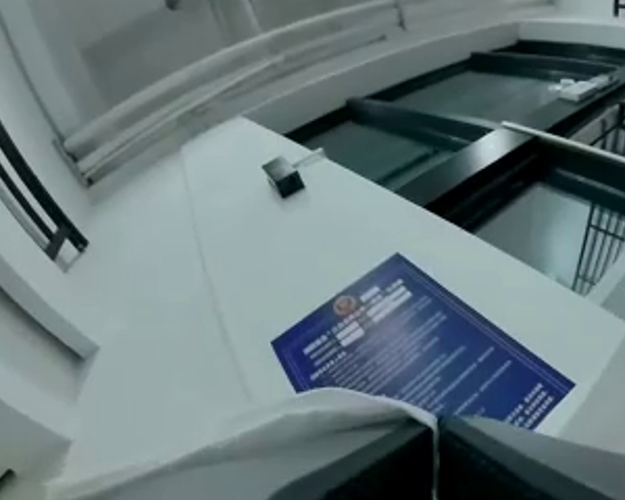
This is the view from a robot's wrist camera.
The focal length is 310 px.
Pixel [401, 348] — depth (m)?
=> 0.454 meters
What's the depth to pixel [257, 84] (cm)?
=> 286.7 centimeters
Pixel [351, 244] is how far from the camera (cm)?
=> 70.1 centimeters
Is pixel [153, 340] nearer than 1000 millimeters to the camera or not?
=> Yes
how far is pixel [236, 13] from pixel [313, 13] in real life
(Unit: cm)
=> 86.0 centimeters
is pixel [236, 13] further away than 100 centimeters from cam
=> Yes
